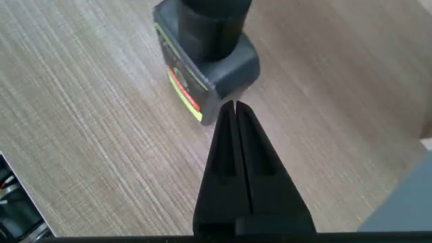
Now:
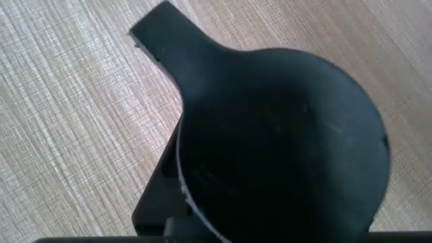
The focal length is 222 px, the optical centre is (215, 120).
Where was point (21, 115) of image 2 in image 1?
[37, 69]
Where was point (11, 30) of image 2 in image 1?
[23, 9]
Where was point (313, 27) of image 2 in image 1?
out of view
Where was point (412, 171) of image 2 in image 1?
[341, 98]
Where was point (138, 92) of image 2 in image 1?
[125, 50]
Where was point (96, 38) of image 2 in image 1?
[90, 12]
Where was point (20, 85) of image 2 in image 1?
[34, 48]
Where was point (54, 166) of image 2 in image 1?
[65, 105]
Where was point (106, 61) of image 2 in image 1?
[99, 29]
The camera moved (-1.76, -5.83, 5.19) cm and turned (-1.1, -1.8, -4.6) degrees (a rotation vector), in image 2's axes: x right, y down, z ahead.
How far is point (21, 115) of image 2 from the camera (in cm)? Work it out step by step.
Same point in image 1: (37, 69)
Lens distortion: small
Without the rotation = (37, 69) rotated by (1.1, 1.8, 4.6) degrees = (52, 52)
Disparity in y = 52 − 115 = -63 px
Pixels from centre = 52 − 120 = -68 px
Depth = (focal length × move down − pixels from centre × move ahead) / disparity = (222 × (-5.83) − (-68) × 5.19) / (-63) = (-1294.26 − (-352.92)) / (-63) = -941.34 / (-63) = 14.9 cm
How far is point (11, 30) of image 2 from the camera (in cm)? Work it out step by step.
Same point in image 1: (23, 9)
Lens distortion: small
Without the rotation = (23, 9) rotated by (1.1, 1.8, 4.6) degrees = (42, -8)
Disparity in y = -8 − 30 = -38 px
Pixels from centre = -8 − 120 = -128 px
Depth = (focal length × move down − pixels from centre × move ahead) / disparity = (222 × (-5.83) − (-128) × 5.19) / (-38) = (-1294.26 − (-664.32)) / (-38) = -629.94 / (-38) = 16.6 cm
